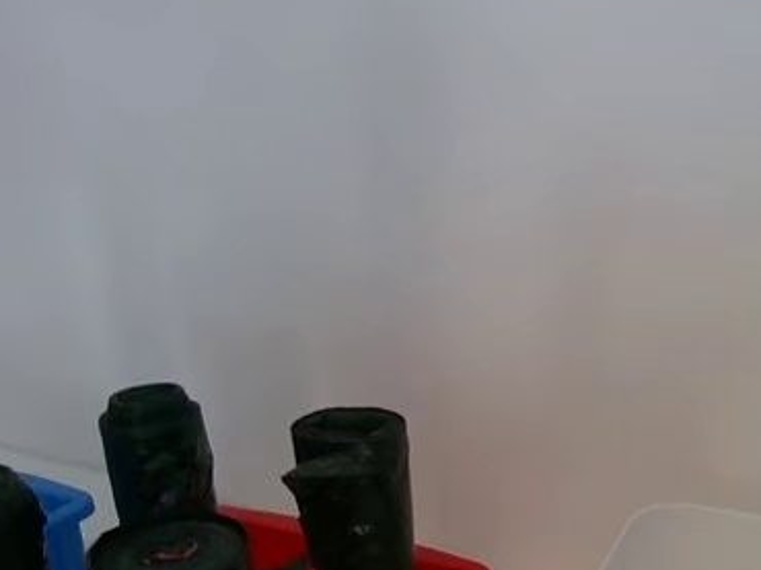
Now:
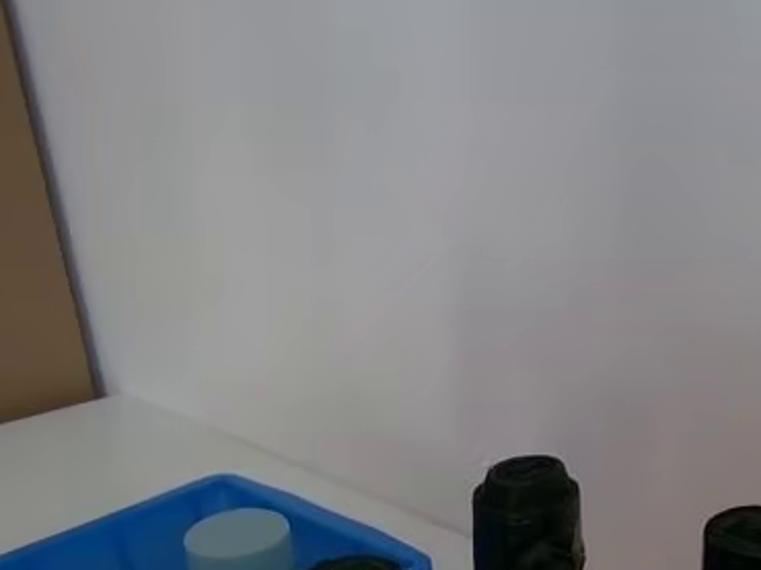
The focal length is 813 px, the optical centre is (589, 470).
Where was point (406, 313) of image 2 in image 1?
[57, 272]
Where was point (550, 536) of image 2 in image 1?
[173, 447]
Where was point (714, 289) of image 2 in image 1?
[338, 240]
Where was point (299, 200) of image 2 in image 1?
out of view
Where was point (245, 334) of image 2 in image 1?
out of view
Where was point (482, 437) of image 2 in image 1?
hidden
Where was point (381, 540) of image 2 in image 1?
[40, 484]
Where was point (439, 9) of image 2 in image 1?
out of view
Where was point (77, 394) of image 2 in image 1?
out of view
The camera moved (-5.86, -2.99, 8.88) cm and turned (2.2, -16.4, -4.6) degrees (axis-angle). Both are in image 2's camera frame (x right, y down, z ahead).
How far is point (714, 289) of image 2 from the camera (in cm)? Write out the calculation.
In image 1: (338, 240)
Lens distortion: small
Without the rotation = (338, 240) rotated by (-2.2, 16.4, 4.6) degrees = (596, 273)
Parallax in x = 596 - 714 = -118 px
Pixels from centre = 596 - 589 = 7 px
Depth = (focal length · move right - pixels from centre · move ahead) / parallax = (813 · (-5.86) - 7 · 8.88) / (-118) = (-4764.18 - 62.16) / (-118) = -4826.34 / (-118) = 40.9 cm
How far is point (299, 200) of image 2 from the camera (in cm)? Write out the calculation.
In image 1: out of view, so can't triangulate
Depth ≈ 54.5 cm
